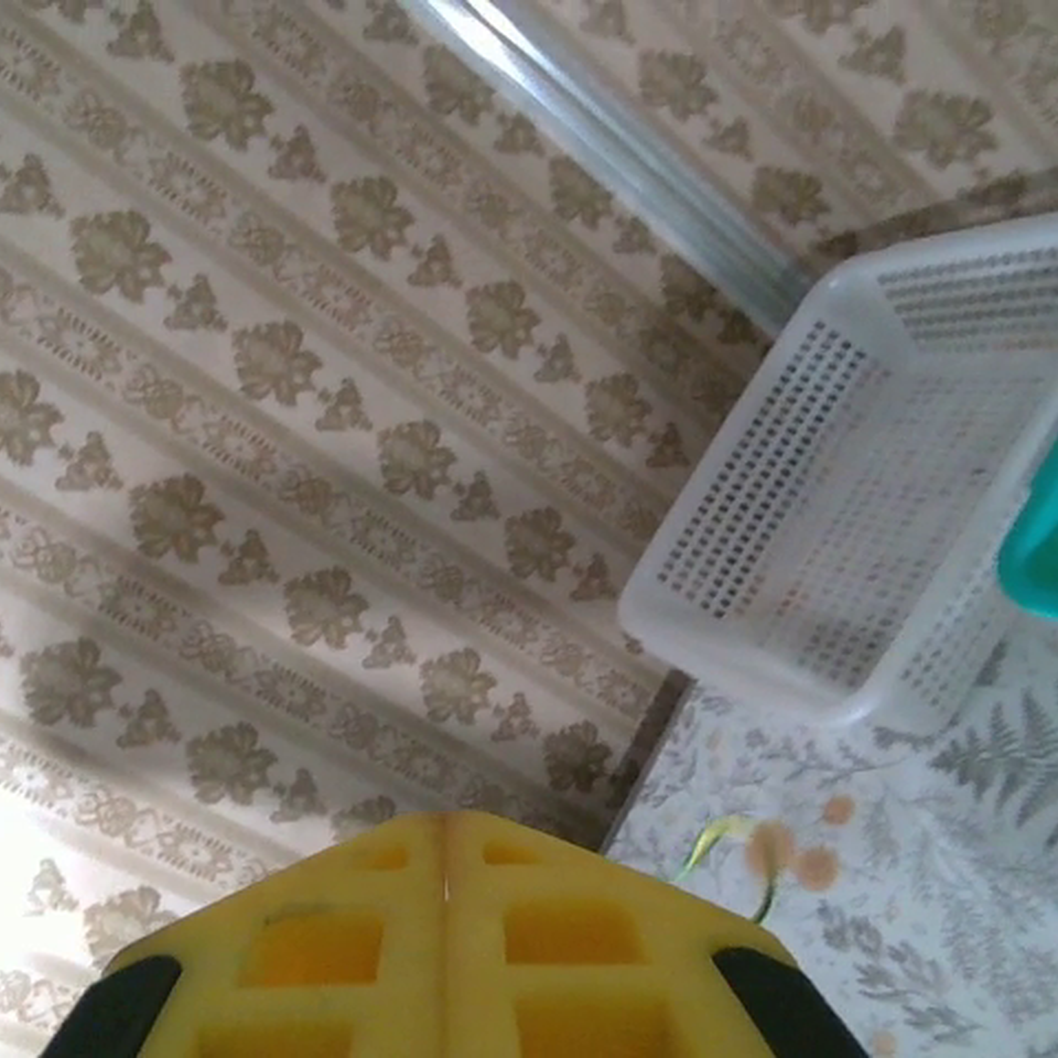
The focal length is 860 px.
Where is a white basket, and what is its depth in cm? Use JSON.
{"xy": [816, 574], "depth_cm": 66.6}
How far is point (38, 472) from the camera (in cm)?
60.8
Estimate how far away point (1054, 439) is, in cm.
44.2
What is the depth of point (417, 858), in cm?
8.2
